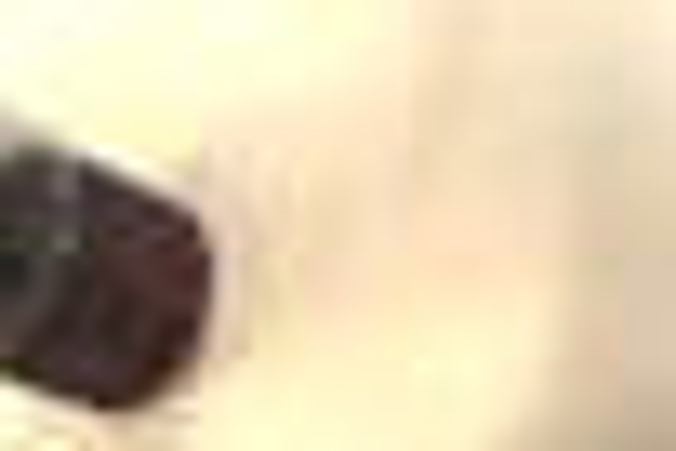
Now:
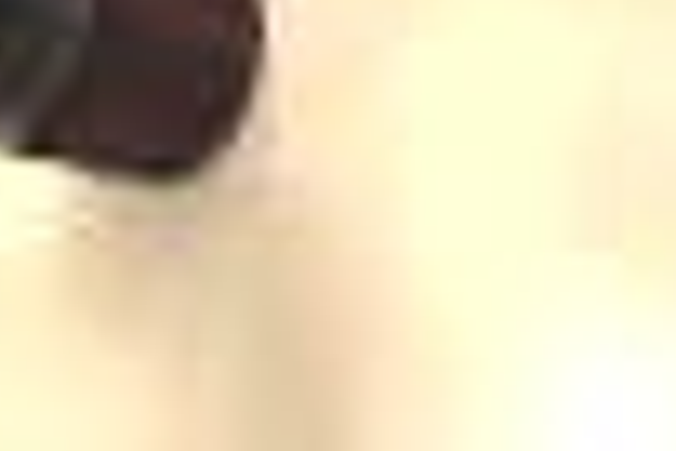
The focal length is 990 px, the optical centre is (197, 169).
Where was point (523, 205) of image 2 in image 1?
out of view
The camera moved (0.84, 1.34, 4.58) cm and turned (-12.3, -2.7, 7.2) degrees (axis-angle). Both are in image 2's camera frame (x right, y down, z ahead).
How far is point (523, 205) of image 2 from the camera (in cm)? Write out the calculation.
In image 1: out of view, so can't triangulate
Estimated depth ~ 31.0 cm
